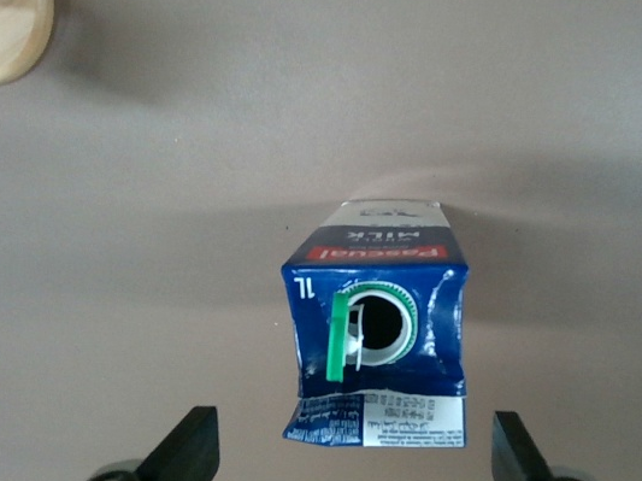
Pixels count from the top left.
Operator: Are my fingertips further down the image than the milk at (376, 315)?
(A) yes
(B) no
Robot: (A) yes
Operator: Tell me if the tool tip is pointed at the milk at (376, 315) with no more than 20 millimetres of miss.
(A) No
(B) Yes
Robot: (A) No
